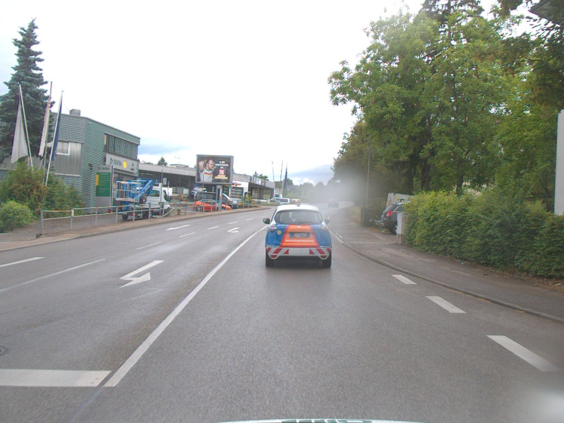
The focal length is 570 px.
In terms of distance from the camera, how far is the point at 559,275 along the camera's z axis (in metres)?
11.8

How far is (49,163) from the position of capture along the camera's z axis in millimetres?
37866

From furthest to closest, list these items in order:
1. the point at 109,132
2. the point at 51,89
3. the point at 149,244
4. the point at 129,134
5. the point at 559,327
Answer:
1. the point at 129,134
2. the point at 109,132
3. the point at 51,89
4. the point at 149,244
5. the point at 559,327

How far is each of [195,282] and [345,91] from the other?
98.6ft

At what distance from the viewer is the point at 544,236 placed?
12348mm

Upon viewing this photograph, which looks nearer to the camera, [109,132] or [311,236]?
[311,236]

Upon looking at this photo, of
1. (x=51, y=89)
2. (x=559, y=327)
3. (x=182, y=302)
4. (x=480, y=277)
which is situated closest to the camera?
(x=559, y=327)

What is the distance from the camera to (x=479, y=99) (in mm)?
33431

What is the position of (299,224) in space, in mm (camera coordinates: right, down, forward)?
(419, 296, 13775)

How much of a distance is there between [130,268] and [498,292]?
8.43 meters

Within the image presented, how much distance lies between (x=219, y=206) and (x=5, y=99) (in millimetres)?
25280

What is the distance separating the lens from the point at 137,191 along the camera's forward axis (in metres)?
36.4

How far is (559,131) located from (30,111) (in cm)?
3156

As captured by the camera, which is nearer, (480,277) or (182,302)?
(182,302)

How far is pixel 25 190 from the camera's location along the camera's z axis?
1333 inches

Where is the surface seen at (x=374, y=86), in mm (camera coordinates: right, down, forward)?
(6327, -8071, 38519)

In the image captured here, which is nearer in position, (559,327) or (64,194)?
(559,327)

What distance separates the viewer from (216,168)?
2293 inches

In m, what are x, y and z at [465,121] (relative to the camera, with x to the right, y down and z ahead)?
(13.12, -6.11, 40.25)

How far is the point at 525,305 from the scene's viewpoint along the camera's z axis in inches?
344

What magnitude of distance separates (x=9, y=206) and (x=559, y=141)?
25818 millimetres

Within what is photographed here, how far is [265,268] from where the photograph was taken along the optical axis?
14000 millimetres

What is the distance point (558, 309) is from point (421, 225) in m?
11.6
